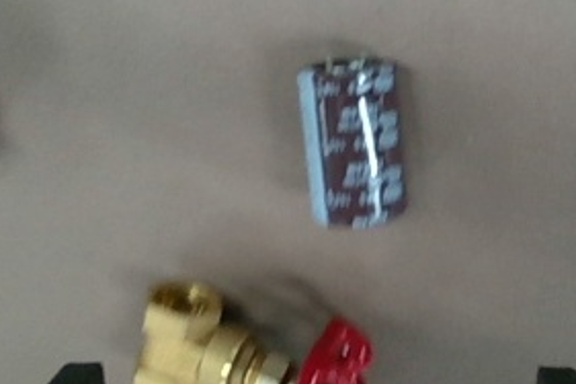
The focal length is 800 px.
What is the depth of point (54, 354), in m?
0.277
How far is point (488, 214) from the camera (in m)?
0.261
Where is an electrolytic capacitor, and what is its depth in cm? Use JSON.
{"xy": [347, 97], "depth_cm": 22.9}
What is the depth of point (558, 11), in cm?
24.7
